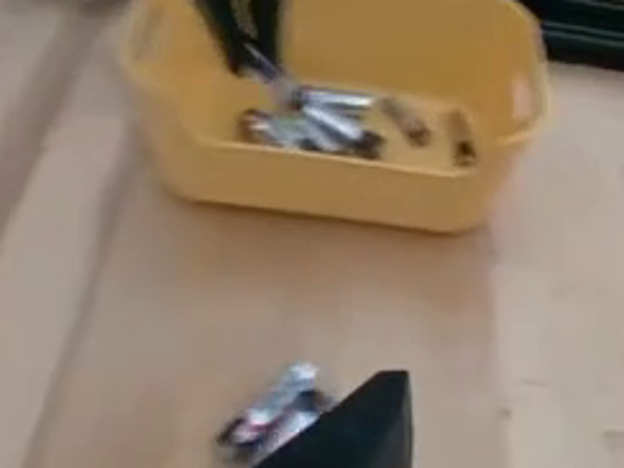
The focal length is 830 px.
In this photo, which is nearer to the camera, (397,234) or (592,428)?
(592,428)

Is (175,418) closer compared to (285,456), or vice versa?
(285,456)

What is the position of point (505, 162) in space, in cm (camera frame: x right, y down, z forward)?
(9.5, -3.5, 39.5)

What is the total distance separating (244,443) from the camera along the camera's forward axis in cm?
34.4

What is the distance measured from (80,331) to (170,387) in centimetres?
4.9

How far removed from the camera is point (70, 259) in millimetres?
411

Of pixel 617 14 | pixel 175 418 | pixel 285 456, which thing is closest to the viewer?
pixel 285 456

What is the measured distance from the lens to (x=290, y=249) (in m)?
0.425

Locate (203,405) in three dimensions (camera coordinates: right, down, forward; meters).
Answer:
(-0.044, 0.072, 0.358)

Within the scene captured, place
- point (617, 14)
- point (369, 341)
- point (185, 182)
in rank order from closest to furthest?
1. point (369, 341)
2. point (185, 182)
3. point (617, 14)

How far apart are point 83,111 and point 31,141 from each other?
0.118 feet

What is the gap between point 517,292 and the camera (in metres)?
0.416

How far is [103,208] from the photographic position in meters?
0.436

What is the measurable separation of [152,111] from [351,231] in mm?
115

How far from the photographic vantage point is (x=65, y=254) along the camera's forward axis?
1.357 ft

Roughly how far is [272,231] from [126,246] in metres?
0.070

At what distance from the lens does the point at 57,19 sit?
553 mm

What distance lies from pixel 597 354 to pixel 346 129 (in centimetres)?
19.3

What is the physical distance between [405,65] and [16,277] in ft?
0.821

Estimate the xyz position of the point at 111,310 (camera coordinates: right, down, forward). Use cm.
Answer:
(-8.7, 3.5, 39.1)

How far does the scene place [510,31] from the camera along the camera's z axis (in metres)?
0.463

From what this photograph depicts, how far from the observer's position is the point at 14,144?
465 mm

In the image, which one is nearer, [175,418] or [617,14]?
[175,418]
